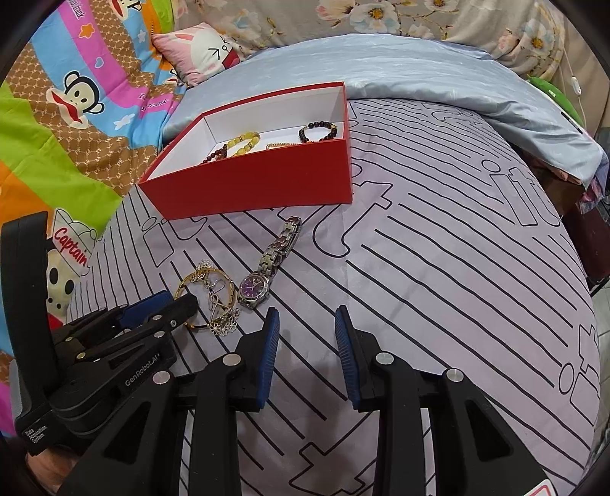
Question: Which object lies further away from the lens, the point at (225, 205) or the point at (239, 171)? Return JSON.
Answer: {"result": "point at (225, 205)"}

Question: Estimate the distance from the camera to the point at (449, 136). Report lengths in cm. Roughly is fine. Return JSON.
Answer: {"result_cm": 24}

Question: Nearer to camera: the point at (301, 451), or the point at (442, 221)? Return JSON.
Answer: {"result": "point at (301, 451)"}

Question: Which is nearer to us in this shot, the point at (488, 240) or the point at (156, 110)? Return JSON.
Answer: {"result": "point at (488, 240)"}

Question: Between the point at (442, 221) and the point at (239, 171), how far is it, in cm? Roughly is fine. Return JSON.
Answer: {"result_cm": 18}

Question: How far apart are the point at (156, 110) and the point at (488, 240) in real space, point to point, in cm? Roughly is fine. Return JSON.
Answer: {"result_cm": 75}

